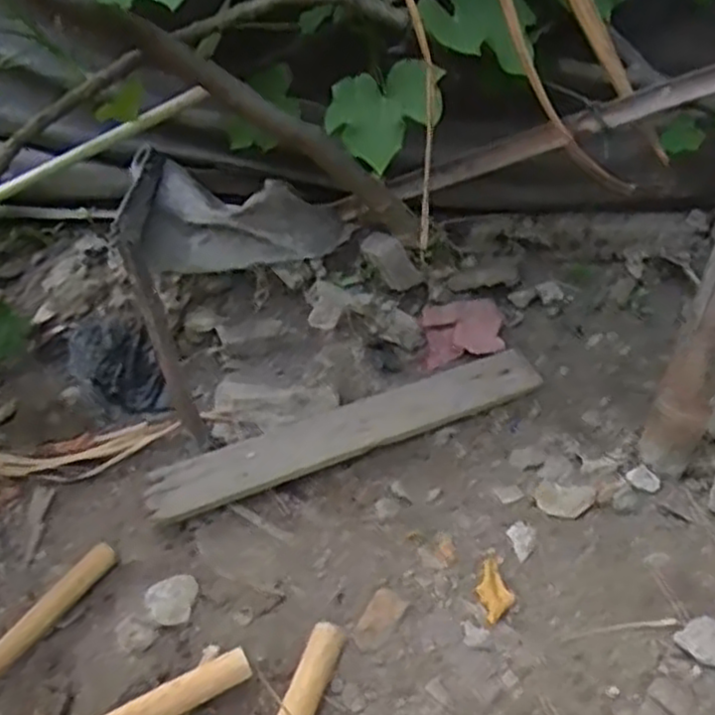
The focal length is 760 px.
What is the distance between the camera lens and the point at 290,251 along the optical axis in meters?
1.315

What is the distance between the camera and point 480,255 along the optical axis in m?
1.299

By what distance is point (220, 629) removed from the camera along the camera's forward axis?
36.24 inches

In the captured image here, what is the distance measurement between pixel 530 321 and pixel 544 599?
48.8cm

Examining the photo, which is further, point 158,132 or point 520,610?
point 158,132

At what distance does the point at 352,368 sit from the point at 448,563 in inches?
14.56

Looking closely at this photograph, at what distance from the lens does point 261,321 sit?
128.5 centimetres

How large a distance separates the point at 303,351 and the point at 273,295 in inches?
4.92

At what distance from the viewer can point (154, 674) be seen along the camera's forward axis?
89.7cm

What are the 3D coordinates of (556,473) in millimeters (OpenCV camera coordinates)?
(270, 157, 1026)

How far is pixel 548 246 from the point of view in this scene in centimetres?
129.7

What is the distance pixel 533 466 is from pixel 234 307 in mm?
579

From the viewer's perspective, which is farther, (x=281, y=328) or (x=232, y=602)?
(x=281, y=328)

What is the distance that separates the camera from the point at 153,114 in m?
1.146

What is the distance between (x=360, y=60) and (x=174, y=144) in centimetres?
39.5

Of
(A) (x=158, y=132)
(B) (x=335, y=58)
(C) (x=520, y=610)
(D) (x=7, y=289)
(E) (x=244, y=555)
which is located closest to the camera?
(C) (x=520, y=610)

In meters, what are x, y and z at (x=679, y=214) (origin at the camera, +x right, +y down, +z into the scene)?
(0.535, -0.236, 1.253)

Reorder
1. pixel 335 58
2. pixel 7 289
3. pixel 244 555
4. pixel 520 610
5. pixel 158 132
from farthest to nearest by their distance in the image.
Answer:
pixel 7 289, pixel 158 132, pixel 335 58, pixel 244 555, pixel 520 610

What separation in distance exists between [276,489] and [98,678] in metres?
0.320

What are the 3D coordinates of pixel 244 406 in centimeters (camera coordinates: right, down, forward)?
(-16.8, 7.3, 112.5)

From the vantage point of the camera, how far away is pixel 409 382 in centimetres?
117.9

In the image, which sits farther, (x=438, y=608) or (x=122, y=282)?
(x=122, y=282)

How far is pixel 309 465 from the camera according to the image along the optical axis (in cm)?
107.5
